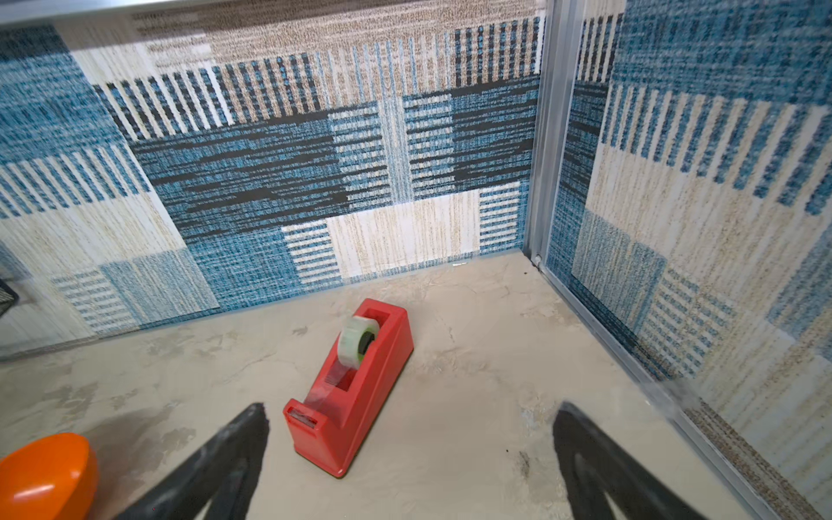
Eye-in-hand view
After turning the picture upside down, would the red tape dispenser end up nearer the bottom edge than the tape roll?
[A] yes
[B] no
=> [B] no
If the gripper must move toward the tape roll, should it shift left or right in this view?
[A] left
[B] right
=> [A] left
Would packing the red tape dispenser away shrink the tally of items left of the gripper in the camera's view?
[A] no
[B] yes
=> [B] yes
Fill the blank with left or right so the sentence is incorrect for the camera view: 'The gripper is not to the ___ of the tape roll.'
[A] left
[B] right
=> [B] right
